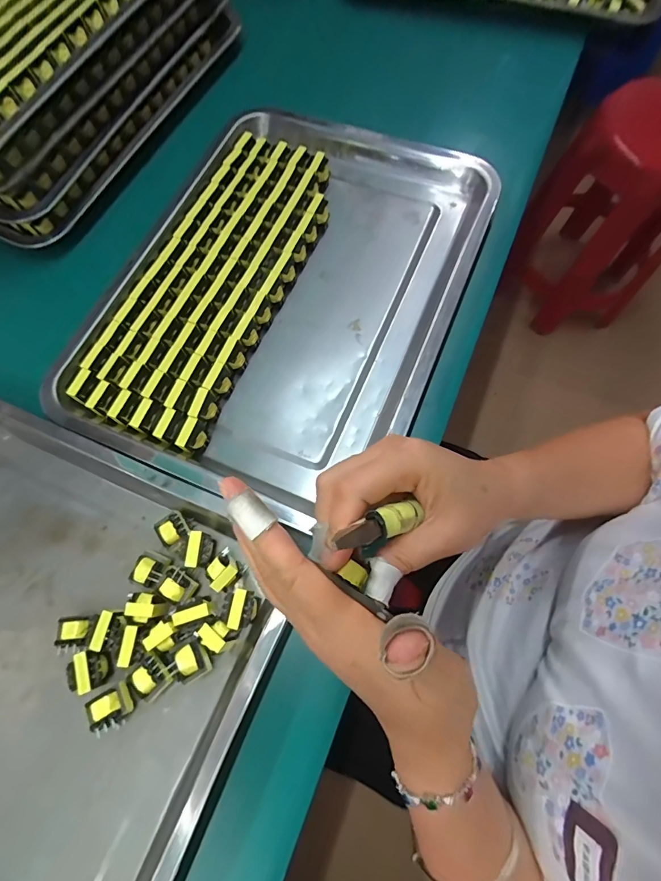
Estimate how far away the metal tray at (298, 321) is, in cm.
35.5
